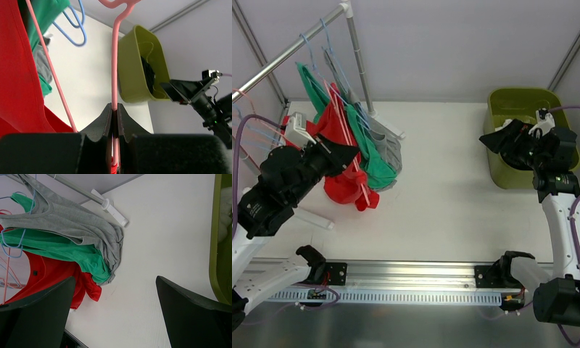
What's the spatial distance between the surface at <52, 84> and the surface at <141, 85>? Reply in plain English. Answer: Roughly 0.347 meters in a straight line.
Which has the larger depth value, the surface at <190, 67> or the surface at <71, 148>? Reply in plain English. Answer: I'd go with the surface at <190, 67>.
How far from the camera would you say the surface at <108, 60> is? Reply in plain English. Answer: Close to 0.755 meters.
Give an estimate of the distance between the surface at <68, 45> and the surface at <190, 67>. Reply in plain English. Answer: roughly 0.646 meters
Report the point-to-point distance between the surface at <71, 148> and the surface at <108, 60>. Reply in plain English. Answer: I'd say 0.738 meters.
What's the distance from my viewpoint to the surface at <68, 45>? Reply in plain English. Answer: It's roughly 0.599 meters from the lens.
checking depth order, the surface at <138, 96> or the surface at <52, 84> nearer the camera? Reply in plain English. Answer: Looks like the surface at <52, 84>.
